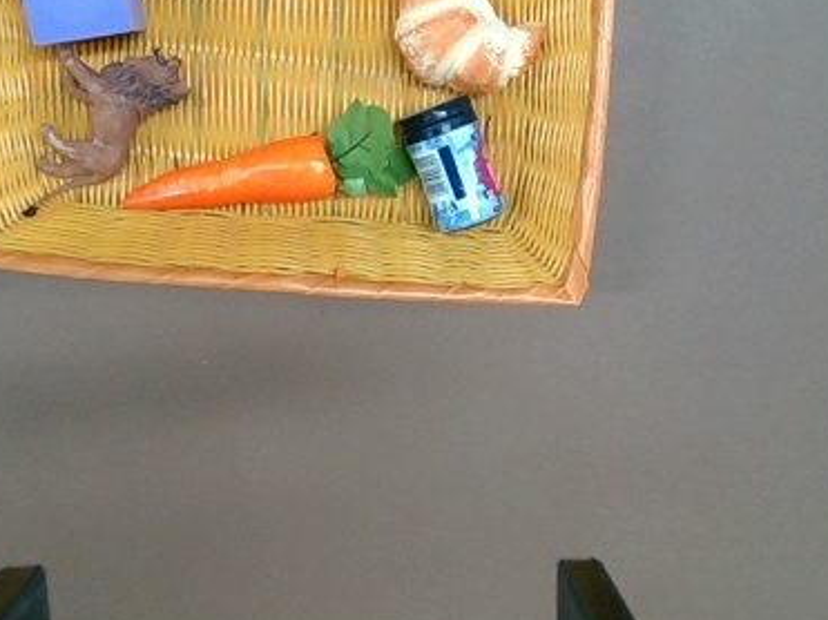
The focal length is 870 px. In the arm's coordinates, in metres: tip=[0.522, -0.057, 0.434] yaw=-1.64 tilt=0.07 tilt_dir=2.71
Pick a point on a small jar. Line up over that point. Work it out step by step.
Small jar: pixel (445, 150)
Spot straight below the gripper: (356, 241)
Offset right in the picture: about 0.056 m
Offset up in the picture: about 0.059 m
Picture right, in the arm's axes = (cos(yaw), sin(yaw)) = (cos(-1.64), sin(-1.64)) = (-0.069, -0.998)
Picture up, in the arm's axes = (-sin(yaw), cos(yaw)) = (0.998, -0.069)
Move = offset right * picture right + offset up * picture up = 0.056 * (-0.069, -0.998) + 0.059 * (0.998, -0.069) = (0.055, -0.060) m
Goal = tip + move = (0.522, -0.057) + (0.055, -0.060) = (0.577, -0.117) m
Distance to move = sqrt(0.055^2 + (-0.060)^2) = 0.081 m
Lined up before moving (within 0.02 m)? 0.081 >= 0.02, so no
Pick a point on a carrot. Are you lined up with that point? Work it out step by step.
Carrot: pixel (282, 172)
Spot straight below the gripper: (356, 241)
Offset right in the picture: about -0.046 m
Offset up in the picture: about 0.045 m
Picture right, in the arm's axes = (cos(yaw), sin(yaw)) = (cos(-1.64), sin(-1.64)) = (-0.069, -0.998)
Picture up, in the arm's axes = (-sin(yaw), cos(yaw)) = (0.998, -0.069)
Move = offset right * picture right + offset up * picture up = -0.046 * (-0.069, -0.998) + 0.045 * (0.998, -0.069) = (0.048, 0.043) m
Goal = tip + move = (0.522, -0.057) + (0.048, 0.043) = (0.570, -0.014) m
Distance to move = sqrt(0.048^2 + 0.043^2) = 0.064 m
Lined up (within 0.02 m)? 0.064 >= 0.02, so no
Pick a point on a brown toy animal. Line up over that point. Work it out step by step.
Brown toy animal: pixel (132, 88)
Spot straight below the gripper: (356, 241)
Offset right in the picture: about -0.140 m
Offset up in the picture: about 0.099 m
Picture right, in the arm's axes = (cos(yaw), sin(yaw)) = (cos(-1.64), sin(-1.64)) = (-0.069, -0.998)
Picture up, in the arm's axes = (-sin(yaw), cos(yaw)) = (0.998, -0.069)
Move = offset right * picture right + offset up * picture up = -0.140 * (-0.069, -0.998) + 0.099 * (0.998, -0.069) = (0.108, 0.133) m
Goal = tip + move = (0.522, -0.057) + (0.108, 0.133) = (0.630, 0.076) m
Distance to move = sqrt(0.108^2 + 0.133^2) = 0.171 m
Lined up before moving (within 0.02 m)? 0.171 >= 0.02, so no
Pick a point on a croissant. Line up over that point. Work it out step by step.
Croissant: pixel (456, 43)
Spot straight below the gripper: (356, 241)
Offset right in the picture: about 0.063 m
Offset up in the picture: about 0.124 m
Picture right, in the arm's axes = (cos(yaw), sin(yaw)) = (cos(-1.64), sin(-1.64)) = (-0.069, -0.998)
Picture up, in the arm's axes = (-sin(yaw), cos(yaw)) = (0.998, -0.069)
Move = offset right * picture right + offset up * picture up = 0.063 * (-0.069, -0.998) + 0.124 * (0.998, -0.069) = (0.119, -0.071) m
Goal = tip + move = (0.522, -0.057) + (0.119, -0.071) = (0.641, -0.128) m
Distance to move = sqrt(0.119^2 + (-0.071)^2) = 0.139 m
Lined up before moving (within 0.02 m)? 0.139 >= 0.02, so no
